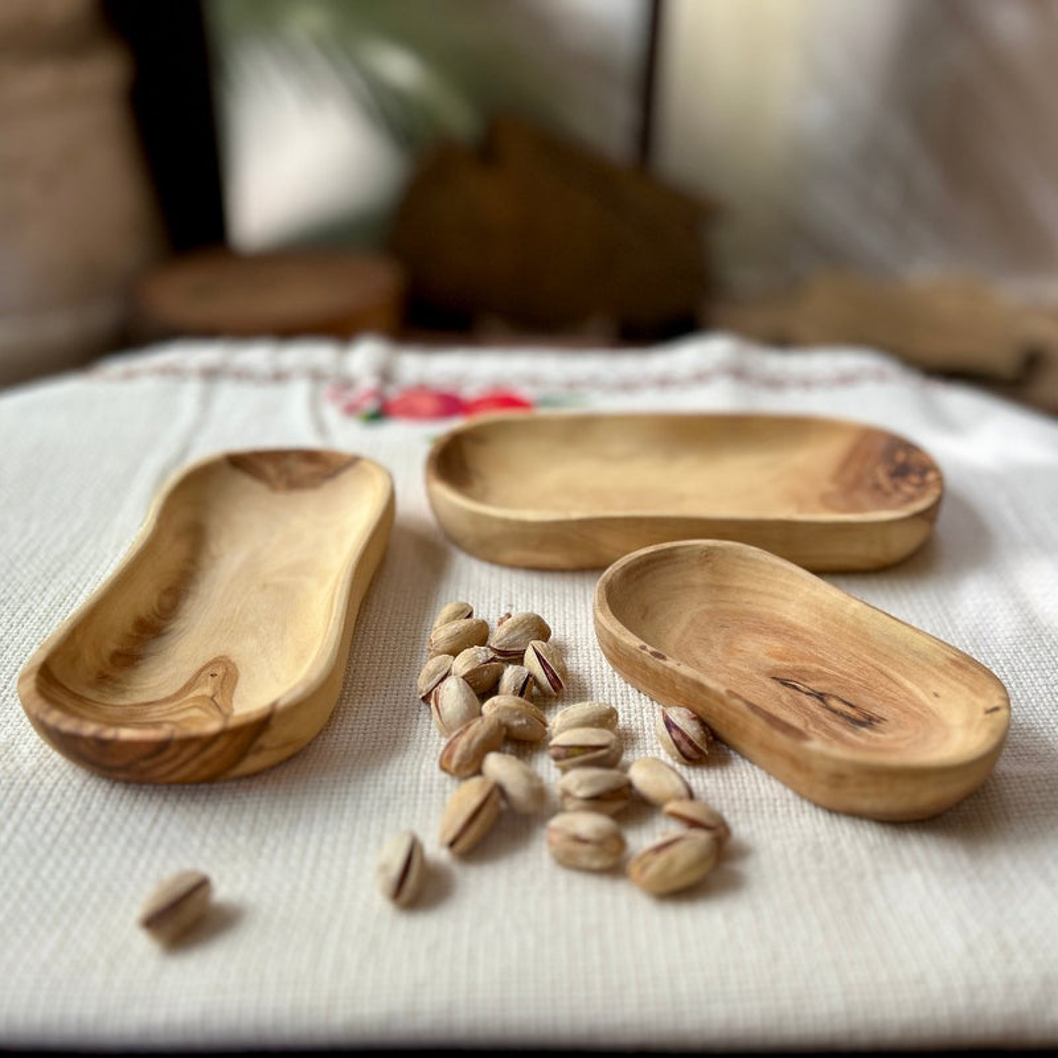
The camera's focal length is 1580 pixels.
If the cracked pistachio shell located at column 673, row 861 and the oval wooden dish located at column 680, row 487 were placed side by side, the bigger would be the oval wooden dish.
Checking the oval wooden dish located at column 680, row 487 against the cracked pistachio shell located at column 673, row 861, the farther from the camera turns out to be the oval wooden dish.
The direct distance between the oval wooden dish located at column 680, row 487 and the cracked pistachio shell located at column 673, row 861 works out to 7 in.
